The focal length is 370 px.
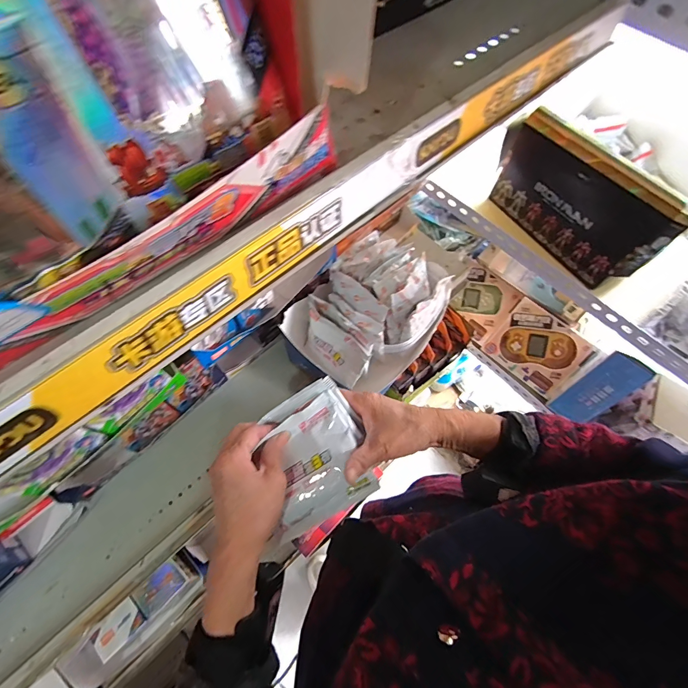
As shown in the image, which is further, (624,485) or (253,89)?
(624,485)

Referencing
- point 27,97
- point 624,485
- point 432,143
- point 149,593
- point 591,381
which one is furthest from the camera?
point 591,381

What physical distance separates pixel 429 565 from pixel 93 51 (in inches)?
10.93

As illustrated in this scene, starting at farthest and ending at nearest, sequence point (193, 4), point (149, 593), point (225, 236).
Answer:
point (149, 593) → point (225, 236) → point (193, 4)

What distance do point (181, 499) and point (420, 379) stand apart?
1.601 feet

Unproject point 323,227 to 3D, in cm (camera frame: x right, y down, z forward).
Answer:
(-1.2, -6.7, 21.2)

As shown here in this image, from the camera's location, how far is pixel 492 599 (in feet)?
0.671

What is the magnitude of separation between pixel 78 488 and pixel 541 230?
0.747 metres

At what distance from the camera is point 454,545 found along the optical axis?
0.218 metres

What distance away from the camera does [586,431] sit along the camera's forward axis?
0.350 m

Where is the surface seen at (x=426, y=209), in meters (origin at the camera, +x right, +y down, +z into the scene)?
(0.188, -0.309, 0.847)

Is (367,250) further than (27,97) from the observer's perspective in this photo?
Yes

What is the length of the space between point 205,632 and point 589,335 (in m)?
0.833

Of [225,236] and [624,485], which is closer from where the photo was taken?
[225,236]

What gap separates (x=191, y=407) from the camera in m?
0.512

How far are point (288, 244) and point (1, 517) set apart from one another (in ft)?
1.444

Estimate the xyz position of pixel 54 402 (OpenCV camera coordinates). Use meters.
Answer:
(-0.122, 0.025, 0.156)

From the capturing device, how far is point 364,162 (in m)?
0.205

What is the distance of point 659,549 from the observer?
0.187 metres

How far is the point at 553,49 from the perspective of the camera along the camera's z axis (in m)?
0.280

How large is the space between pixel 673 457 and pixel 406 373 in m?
0.459

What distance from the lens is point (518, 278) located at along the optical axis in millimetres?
794

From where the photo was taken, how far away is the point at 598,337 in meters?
0.760
